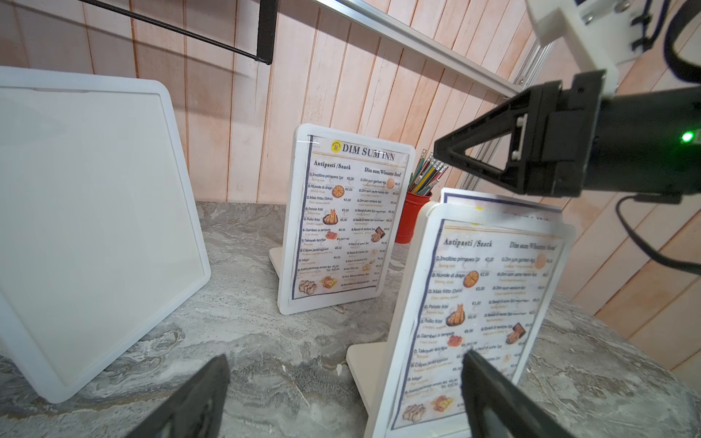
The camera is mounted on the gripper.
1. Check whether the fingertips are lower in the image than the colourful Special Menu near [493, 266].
yes
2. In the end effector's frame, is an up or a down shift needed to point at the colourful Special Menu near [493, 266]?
down
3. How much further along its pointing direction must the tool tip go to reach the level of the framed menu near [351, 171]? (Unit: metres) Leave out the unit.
0.210
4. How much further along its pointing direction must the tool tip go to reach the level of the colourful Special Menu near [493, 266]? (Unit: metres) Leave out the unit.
0.096
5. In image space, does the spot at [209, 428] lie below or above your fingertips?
below
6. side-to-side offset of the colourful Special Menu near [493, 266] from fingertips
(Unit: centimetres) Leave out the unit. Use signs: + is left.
-11.7
